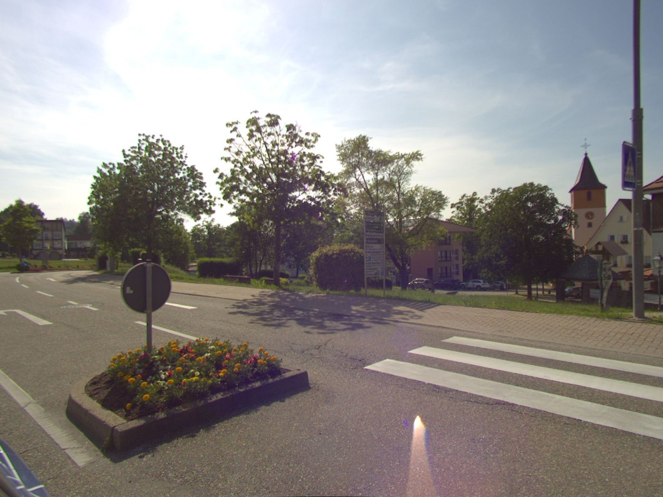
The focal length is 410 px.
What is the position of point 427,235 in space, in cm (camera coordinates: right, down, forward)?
(1118, -141, 4813)

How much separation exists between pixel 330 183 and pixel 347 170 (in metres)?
33.5

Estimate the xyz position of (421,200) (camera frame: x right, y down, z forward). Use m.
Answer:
(10.37, -5.37, 47.67)

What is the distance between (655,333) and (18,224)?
80906 mm

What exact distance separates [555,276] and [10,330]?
38.0 meters

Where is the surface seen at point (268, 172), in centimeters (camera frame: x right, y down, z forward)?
(-249, -292, 1635)

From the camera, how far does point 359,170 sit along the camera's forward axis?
46003mm

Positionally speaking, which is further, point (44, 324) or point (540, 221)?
point (540, 221)

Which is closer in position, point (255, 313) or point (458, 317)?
point (458, 317)

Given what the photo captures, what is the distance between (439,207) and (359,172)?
30.5 feet

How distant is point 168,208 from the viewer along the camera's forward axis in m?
34.2

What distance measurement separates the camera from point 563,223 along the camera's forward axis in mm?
37758

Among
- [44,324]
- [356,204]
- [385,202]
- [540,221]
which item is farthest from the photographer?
[385,202]

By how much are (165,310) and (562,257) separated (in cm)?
3437

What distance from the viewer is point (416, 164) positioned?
4860 centimetres

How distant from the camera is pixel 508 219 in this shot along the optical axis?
38.3 metres

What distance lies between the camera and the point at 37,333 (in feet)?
26.6

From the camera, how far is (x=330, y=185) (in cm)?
1609

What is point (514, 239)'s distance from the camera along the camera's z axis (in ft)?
123

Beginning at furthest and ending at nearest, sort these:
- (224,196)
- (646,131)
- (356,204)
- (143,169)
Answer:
(356,204), (143,169), (224,196), (646,131)

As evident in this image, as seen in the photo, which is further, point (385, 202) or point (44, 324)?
point (385, 202)

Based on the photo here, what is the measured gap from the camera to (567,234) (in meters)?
37.1

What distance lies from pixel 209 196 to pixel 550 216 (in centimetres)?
3172
